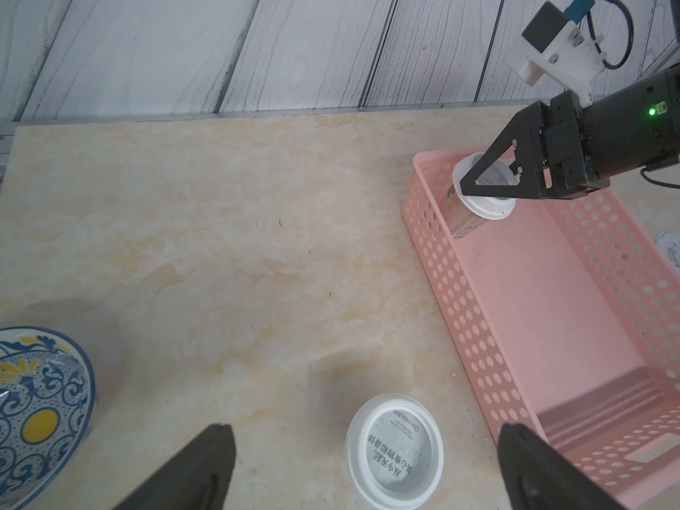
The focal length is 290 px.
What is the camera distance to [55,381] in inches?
9.54

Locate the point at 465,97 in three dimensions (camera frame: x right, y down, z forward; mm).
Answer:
(239, -276, 537)

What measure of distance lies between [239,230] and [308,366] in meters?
0.167

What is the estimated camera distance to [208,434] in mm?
86

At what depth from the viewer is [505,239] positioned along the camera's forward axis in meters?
0.379

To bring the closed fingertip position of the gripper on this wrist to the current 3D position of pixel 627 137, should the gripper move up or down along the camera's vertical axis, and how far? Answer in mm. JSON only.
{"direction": "up", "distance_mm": 129}

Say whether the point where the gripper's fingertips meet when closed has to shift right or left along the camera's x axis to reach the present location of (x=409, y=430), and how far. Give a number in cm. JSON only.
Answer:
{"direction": "right", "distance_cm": 4.5}

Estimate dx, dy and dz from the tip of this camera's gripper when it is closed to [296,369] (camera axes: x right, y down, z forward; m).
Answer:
(-0.048, 0.051, 0.184)

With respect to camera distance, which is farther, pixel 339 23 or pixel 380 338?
pixel 339 23

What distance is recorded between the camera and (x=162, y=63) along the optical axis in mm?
382

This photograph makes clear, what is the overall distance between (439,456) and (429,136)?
1.378 ft

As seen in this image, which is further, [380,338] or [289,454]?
[380,338]

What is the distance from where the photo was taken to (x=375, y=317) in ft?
1.018

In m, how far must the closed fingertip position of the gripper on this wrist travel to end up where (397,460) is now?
0.138

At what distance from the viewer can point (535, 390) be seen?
0.289 meters

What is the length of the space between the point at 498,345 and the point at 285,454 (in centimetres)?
20.4

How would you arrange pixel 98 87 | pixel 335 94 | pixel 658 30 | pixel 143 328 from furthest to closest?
pixel 658 30 > pixel 335 94 > pixel 98 87 > pixel 143 328

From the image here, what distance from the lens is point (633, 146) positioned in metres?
0.183

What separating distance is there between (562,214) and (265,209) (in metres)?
0.408

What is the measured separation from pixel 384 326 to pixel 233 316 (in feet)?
0.517

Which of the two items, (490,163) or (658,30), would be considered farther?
(658,30)

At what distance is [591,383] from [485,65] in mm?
490

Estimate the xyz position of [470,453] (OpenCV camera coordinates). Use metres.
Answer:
(0.125, 0.178, 0.258)

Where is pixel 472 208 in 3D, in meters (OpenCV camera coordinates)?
(0.135, -0.043, 0.283)

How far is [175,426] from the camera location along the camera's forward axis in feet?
0.807

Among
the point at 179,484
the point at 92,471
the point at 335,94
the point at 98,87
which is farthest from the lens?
the point at 335,94

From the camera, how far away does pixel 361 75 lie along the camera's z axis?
17.99 inches
